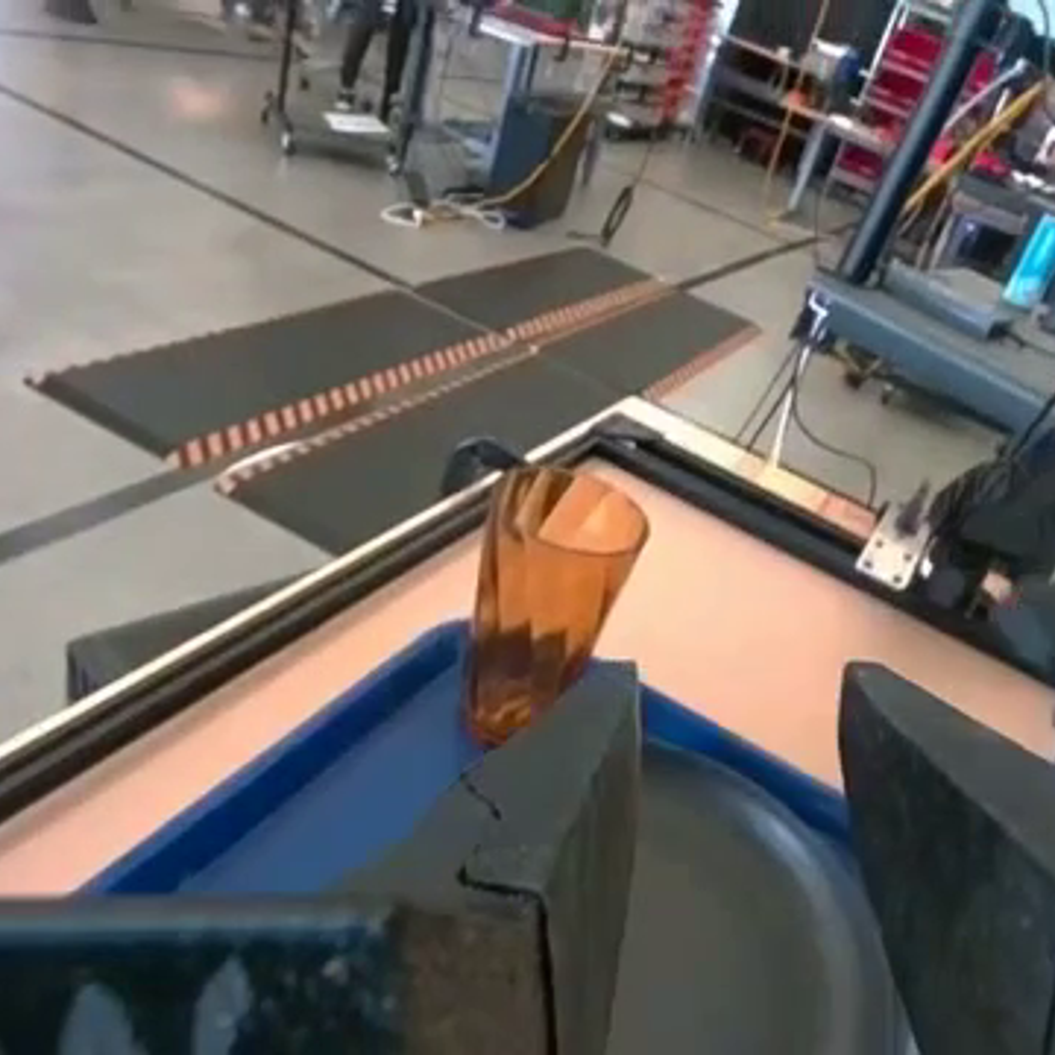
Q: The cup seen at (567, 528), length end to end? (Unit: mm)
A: 172 mm
